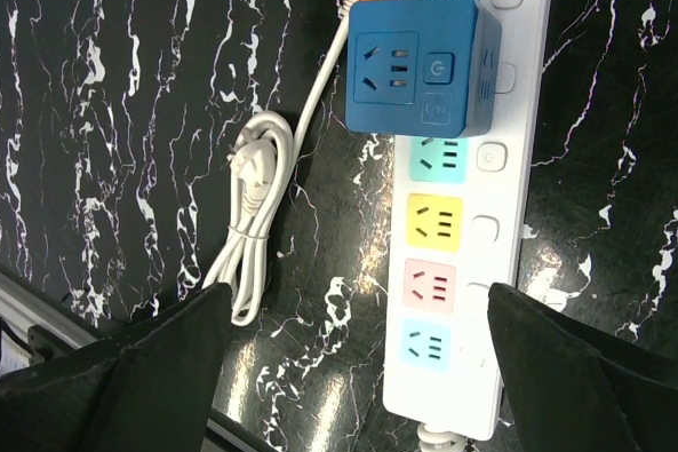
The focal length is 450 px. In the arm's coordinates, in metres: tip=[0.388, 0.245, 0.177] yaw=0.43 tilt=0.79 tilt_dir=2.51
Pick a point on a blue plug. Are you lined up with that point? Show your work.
Blue plug: pixel (423, 53)
Where the gripper would land if it went straight down: (459, 226)
Gap right in the image ≈ -0.002 m
Gap up in the image ≈ 0.087 m
Image right, in the arm's axes = (cos(yaw), sin(yaw)) = (cos(0.43), sin(0.43)) = (0.909, 0.417)
Image up, in the arm's axes = (-sin(yaw), cos(yaw)) = (-0.417, 0.909)
Move = gap right × image right + gap up × image up = -0.002 × (0.909, 0.417) + 0.087 × (-0.417, 0.909) = (-0.038, 0.078) m
Target = tip + move = (0.388, 0.245) + (-0.038, 0.078) = (0.350, 0.323) m
Length of the move = √((-0.038)² + 0.078²) = 0.087 m
Lined up (within 0.02 m)? 0.087 ≥ 0.02, so no
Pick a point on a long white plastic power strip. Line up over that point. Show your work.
Long white plastic power strip: pixel (441, 367)
Where the gripper would land if it went straight down: (459, 226)
Gap right in the image ≈ -0.009 m
Gap up in the image ≈ -0.097 m
Image right, in the arm's axes = (cos(yaw), sin(yaw)) = (cos(0.43), sin(0.43)) = (0.909, 0.417)
Image up, in the arm's axes = (-sin(yaw), cos(yaw)) = (-0.417, 0.909)
Move = gap right × image right + gap up × image up = -0.009 × (0.909, 0.417) + (-0.097) × (-0.417, 0.909) = (0.032, -0.092) m
Target = tip + move = (0.388, 0.245) + (0.032, -0.092) = (0.420, 0.153) m
Length of the move = √(0.032² + (-0.092)²) = 0.097 m
Lined up before the move (within 0.02 m)? 0.097 ≥ 0.02, so no
